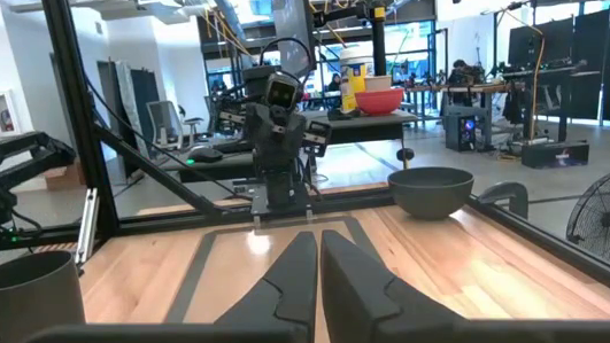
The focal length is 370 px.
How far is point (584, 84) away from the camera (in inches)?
192.53

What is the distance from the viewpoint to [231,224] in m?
0.76

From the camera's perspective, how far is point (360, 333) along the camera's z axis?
0.219ft

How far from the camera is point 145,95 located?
16.451 feet

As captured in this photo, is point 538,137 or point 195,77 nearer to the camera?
point 538,137

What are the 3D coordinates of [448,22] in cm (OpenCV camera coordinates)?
(197.2, -205.5, 526.8)

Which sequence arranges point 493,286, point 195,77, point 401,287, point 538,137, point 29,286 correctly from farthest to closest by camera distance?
point 195,77 > point 538,137 > point 493,286 > point 29,286 > point 401,287

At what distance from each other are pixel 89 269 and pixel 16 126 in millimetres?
5111

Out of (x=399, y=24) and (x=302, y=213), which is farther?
(x=399, y=24)

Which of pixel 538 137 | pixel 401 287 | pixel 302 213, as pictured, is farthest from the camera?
pixel 538 137

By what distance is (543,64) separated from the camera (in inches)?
182.71

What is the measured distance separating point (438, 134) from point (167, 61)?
13.289 feet

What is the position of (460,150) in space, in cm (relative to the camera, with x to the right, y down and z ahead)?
(204.8, -26.8, 503.5)

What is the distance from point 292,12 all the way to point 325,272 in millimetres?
1319

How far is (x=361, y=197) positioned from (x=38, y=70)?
548.9 centimetres

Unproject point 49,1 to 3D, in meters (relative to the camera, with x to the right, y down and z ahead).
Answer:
(-0.460, -0.306, 0.649)

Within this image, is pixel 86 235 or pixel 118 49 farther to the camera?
pixel 118 49

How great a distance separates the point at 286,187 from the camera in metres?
0.75

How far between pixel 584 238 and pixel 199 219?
1858 millimetres

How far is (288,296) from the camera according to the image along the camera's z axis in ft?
0.21

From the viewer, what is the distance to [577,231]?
179.1cm

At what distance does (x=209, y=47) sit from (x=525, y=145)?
4.08 m

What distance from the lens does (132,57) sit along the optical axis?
4.98m
